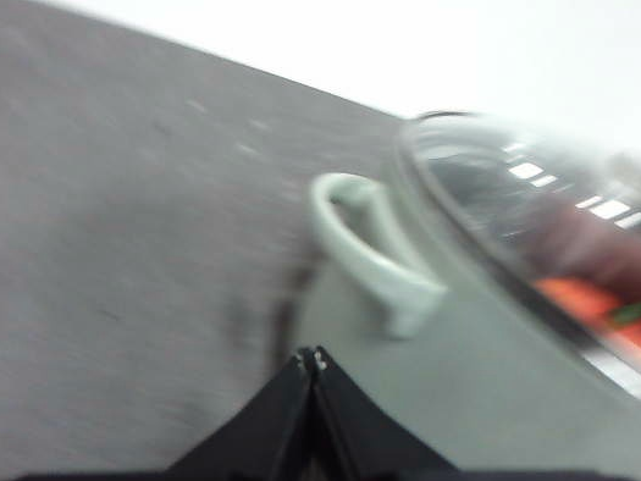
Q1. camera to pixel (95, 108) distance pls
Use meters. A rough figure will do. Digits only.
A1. 0.47

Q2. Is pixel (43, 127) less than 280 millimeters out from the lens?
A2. Nope

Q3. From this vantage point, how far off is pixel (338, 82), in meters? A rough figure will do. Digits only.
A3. 0.79

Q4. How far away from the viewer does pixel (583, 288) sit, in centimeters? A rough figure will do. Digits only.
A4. 28

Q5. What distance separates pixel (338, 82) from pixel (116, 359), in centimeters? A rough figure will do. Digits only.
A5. 61

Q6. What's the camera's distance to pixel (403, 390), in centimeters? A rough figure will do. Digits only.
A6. 20

